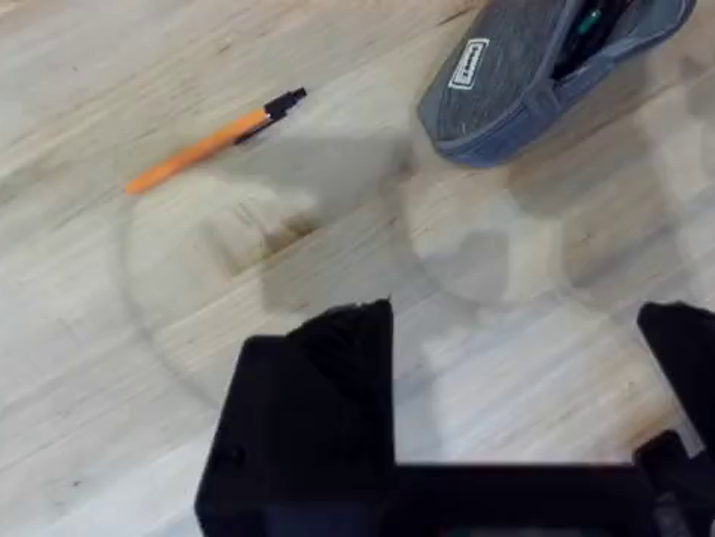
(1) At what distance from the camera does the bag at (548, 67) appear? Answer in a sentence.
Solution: By my estimate, the bag at (548, 67) is 33.7 centimeters from the camera.
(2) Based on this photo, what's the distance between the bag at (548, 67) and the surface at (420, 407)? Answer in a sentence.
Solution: The segment joining the bag at (548, 67) and the surface at (420, 407) has a length of 27.6 centimeters.
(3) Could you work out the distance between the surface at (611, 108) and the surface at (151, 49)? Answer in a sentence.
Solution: The estimated distance from the surface at (151, 49) to the surface at (611, 108) is 36.3 centimeters.
